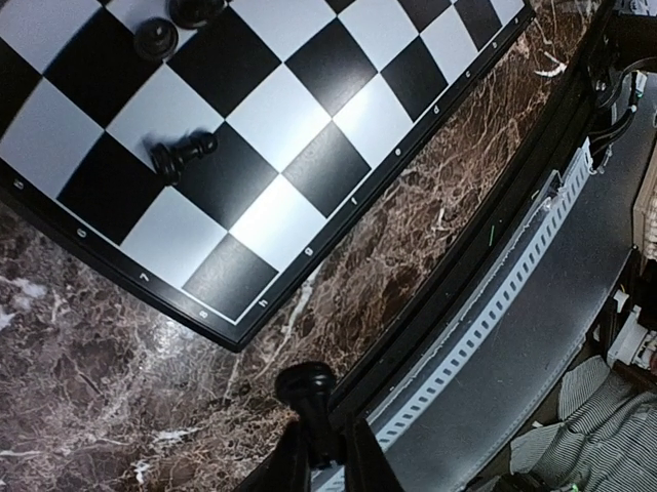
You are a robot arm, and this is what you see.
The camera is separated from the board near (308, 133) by 13.8 centimeters.
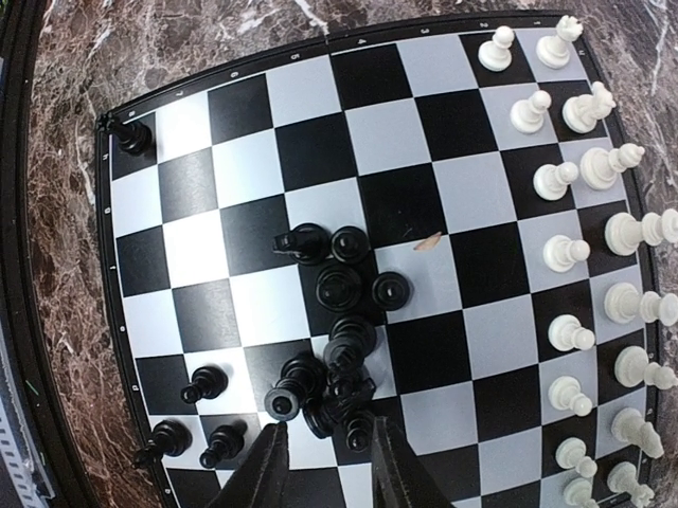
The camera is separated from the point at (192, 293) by 15.9 centimeters.
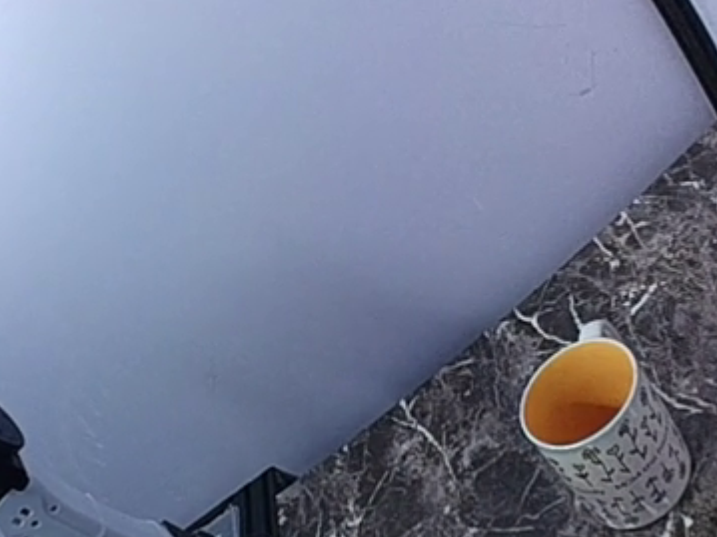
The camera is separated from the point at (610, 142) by 75.7 centimeters.
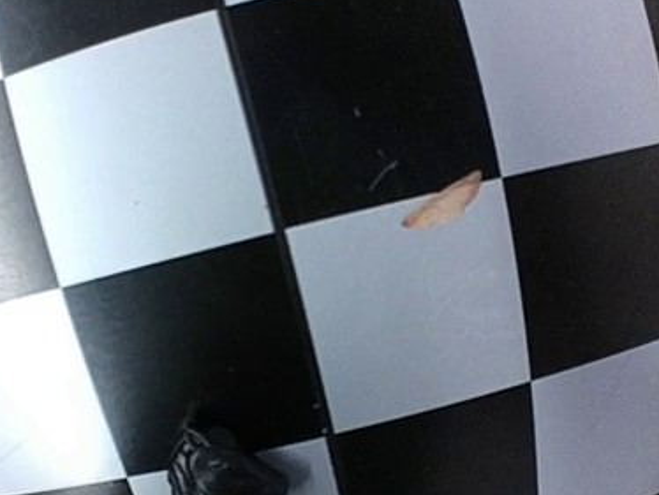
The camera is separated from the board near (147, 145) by 7.8 centimeters.
